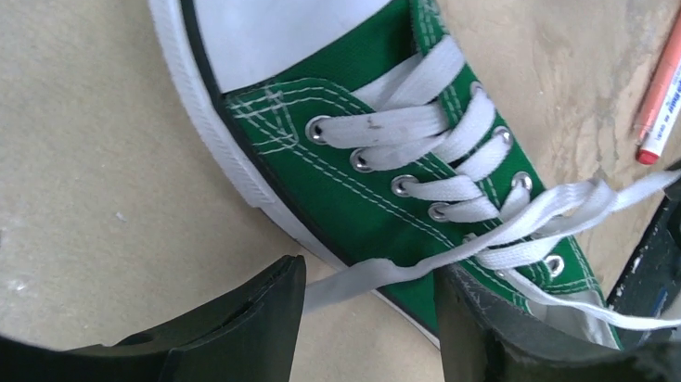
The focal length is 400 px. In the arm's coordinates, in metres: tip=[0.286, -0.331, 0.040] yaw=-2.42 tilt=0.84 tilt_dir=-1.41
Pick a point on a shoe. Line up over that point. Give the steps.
Shoe: at (357, 135)
Where the gripper would land: (368, 265)
Error right in the picture: about -0.015 m
Error up in the picture: about 0.048 m
Picture right, in the arm's axes = (cos(yaw), sin(yaw)) = (cos(-2.42), sin(-2.42)) = (-0.751, -0.661)
Picture up, in the arm's axes = (-sin(yaw), cos(yaw)) = (0.661, -0.751)
Move = error right * picture right + error up * picture up = -0.015 * (-0.751, -0.661) + 0.048 * (0.661, -0.751) = (0.043, -0.026) m
Goal = tip + move = (0.286, -0.331) + (0.043, -0.026) = (0.329, -0.357) m
Distance to move = sqrt(0.043^2 + (-0.026)^2) = 0.050 m
Lined up before the move (within 0.02 m)? 0.050 >= 0.02, so no
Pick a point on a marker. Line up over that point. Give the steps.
Marker: at (652, 147)
Where the gripper would land: (368, 265)
Error right in the picture: about 0.237 m
Error up in the picture: about 0.042 m
Picture right, in the arm's axes = (cos(yaw), sin(yaw)) = (cos(-2.42), sin(-2.42)) = (-0.751, -0.661)
Picture up, in the arm's axes = (-sin(yaw), cos(yaw)) = (0.661, -0.751)
Move = error right * picture right + error up * picture up = 0.237 * (-0.751, -0.661) + 0.042 * (0.661, -0.751) = (-0.150, -0.188) m
Goal = tip + move = (0.286, -0.331) + (-0.150, -0.188) = (0.136, -0.519) m
Distance to move = sqrt((-0.150)^2 + (-0.188)^2) = 0.241 m
Lined up before the move (within 0.02 m)? 0.241 >= 0.02, so no
